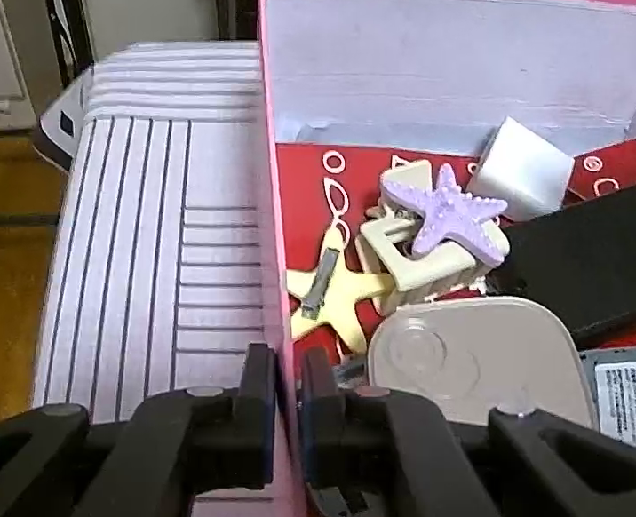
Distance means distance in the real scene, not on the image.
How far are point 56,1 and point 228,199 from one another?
3.629 ft

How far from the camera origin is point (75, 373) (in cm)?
24.8

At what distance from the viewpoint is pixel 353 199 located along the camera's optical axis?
0.287 metres

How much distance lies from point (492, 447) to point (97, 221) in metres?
0.241

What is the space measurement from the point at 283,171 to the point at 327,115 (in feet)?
0.123

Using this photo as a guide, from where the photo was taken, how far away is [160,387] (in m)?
0.247

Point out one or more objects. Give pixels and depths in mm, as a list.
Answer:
- white block (528, 170): 287 mm
- striped bed cover (141, 227): 293 mm
- yellow star clip (332, 298): 257 mm
- purple starfish clip (443, 214): 252 mm
- black case (608, 258): 253 mm
- beige rounded case (479, 361): 214 mm

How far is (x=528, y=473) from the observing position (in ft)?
0.269

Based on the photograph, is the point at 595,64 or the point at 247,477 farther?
the point at 595,64

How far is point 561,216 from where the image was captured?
269mm

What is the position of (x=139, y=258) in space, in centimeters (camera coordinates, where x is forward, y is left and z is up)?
(28.3, 7.8, -0.1)

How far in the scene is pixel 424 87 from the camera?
0.294m

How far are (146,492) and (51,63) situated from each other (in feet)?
4.488

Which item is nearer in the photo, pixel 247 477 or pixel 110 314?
pixel 247 477

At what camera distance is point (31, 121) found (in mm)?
1230

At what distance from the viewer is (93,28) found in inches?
39.25

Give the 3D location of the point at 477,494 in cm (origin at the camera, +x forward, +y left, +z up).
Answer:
(7.6, -2.0, -2.9)

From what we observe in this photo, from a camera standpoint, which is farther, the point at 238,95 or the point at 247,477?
the point at 238,95
